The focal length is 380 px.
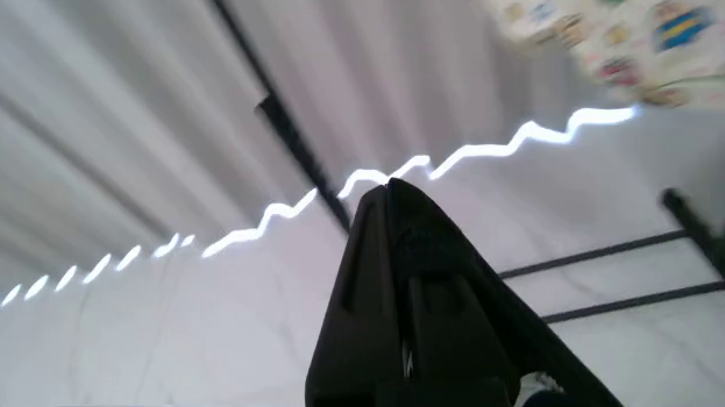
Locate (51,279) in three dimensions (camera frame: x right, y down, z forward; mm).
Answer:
(-1330, 326, 1567)

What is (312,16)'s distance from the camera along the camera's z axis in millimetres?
916

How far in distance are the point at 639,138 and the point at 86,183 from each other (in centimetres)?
172.8

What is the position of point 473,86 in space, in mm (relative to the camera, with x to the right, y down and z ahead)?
(328, -348, 1133)

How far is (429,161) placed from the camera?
51.89 inches

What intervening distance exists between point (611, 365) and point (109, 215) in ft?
5.135

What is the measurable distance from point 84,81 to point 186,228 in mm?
641

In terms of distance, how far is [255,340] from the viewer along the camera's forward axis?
1127 mm

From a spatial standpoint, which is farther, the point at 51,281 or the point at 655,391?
the point at 51,281

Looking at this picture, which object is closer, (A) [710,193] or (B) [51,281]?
(A) [710,193]

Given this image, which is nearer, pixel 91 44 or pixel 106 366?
pixel 91 44

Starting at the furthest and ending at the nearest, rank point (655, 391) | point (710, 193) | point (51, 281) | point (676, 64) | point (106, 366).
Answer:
point (51, 281), point (106, 366), point (710, 193), point (655, 391), point (676, 64)

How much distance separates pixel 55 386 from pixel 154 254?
527 millimetres

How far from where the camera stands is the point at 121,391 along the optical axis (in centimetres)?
114.2

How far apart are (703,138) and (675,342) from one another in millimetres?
617

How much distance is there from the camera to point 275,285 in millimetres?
1238

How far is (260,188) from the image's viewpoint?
1301 mm

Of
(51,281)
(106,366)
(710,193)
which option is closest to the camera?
(710,193)

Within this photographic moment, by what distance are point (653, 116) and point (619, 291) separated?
1.984 feet

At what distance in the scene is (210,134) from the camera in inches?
43.92

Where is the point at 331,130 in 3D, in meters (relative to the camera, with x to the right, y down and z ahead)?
(-0.101, -0.229, 1.193)

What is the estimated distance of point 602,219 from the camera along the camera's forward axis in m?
1.036

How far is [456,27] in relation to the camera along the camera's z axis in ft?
3.237
